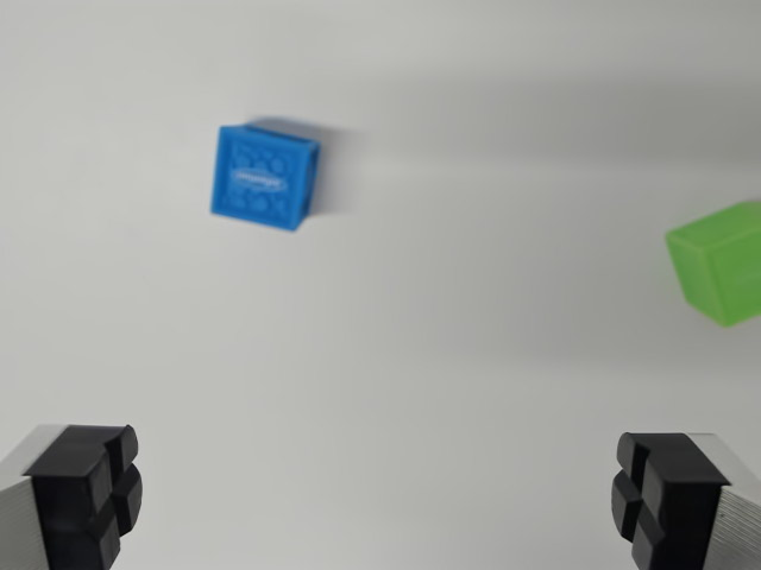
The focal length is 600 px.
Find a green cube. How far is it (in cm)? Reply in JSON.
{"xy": [719, 261], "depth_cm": 36.7}
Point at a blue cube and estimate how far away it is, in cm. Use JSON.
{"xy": [266, 176], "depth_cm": 36.5}
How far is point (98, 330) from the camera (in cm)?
45.0
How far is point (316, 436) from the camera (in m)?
0.469
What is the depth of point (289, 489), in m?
0.483
